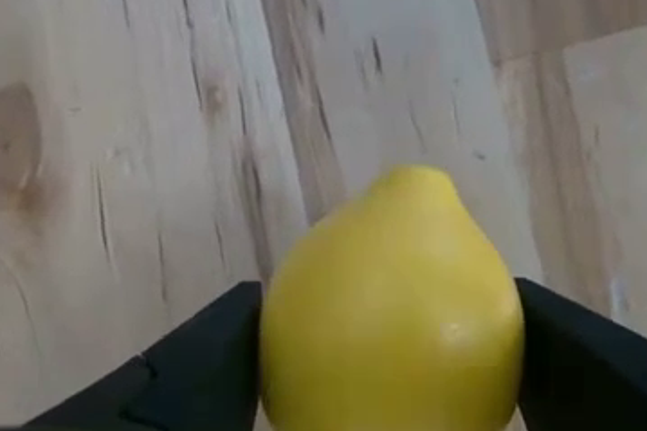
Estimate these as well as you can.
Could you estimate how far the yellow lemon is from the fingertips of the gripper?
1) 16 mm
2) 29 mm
2) 29 mm

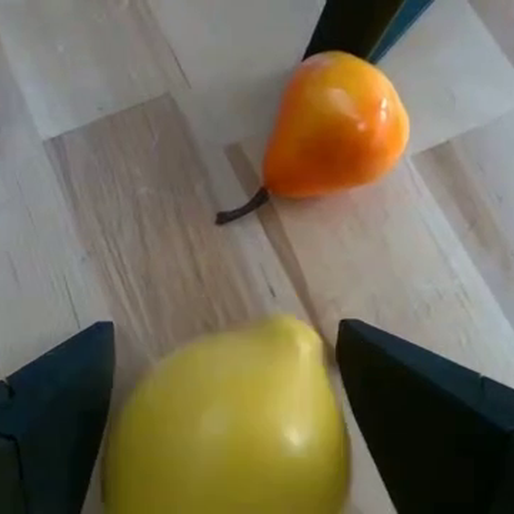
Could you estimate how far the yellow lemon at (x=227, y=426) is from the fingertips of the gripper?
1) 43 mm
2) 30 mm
2) 30 mm

